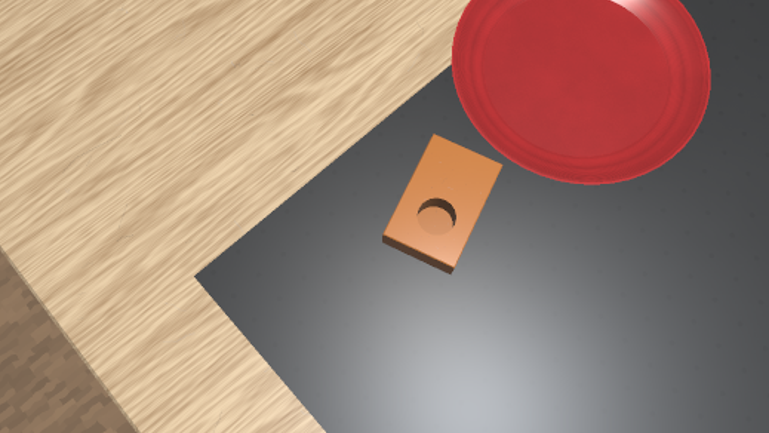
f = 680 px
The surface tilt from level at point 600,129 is 0 degrees.
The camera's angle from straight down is 18 degrees.
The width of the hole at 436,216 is 0.8 inches.
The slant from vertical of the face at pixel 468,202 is 90 degrees.
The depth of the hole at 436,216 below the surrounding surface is 0.6 inches.
